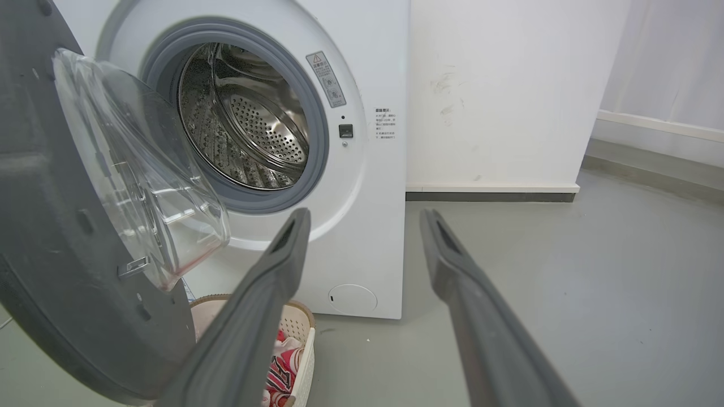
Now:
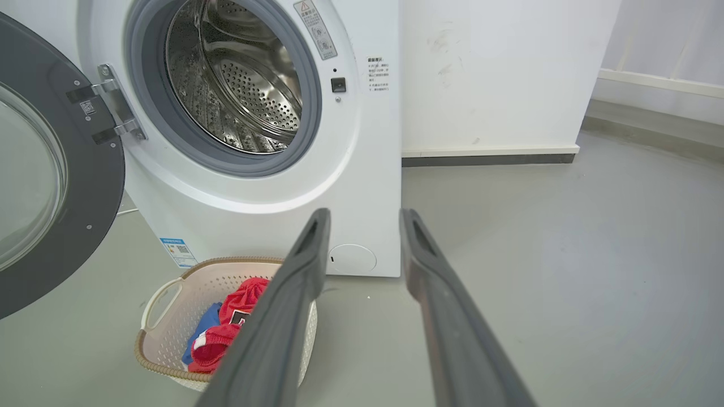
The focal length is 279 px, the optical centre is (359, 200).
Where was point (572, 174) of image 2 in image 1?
[573, 213]
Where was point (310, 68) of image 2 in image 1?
[319, 113]
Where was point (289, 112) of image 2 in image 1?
[295, 146]
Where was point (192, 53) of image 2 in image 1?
[204, 88]
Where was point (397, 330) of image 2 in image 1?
[397, 378]
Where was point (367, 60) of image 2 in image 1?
[375, 110]
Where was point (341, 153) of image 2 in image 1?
[346, 195]
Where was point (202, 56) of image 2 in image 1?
[213, 91]
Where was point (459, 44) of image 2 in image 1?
[461, 87]
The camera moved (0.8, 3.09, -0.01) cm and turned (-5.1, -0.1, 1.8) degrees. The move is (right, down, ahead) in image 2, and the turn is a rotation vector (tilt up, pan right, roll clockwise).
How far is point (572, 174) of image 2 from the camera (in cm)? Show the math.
Match in image 1: (573, 213)
Lens distortion: small
Corrected for the turn = (573, 213) rotated by (5.1, 0.1, -1.8) degrees = (574, 181)
Shift in y = 181 - 174 = 7 px, too small to triangulate
Estimated depth ≈ 101.2 cm
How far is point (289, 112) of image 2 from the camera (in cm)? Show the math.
Match in image 1: (295, 146)
Lens distortion: small
Corrected for the turn = (295, 146) rotated by (5.1, 0.1, -1.8) degrees = (292, 122)
Shift in y = 122 - 112 = 10 px
Pixels from centre = 122 - 200 = -78 px
Depth = (focal length · move down - pixels from centre · move ahead) / shift = (279 · 3.09 - (-78) · (-0.01)) / 10 = (862.11 - 0.78) / 10 = 861.33 / 10 = 86.1 cm
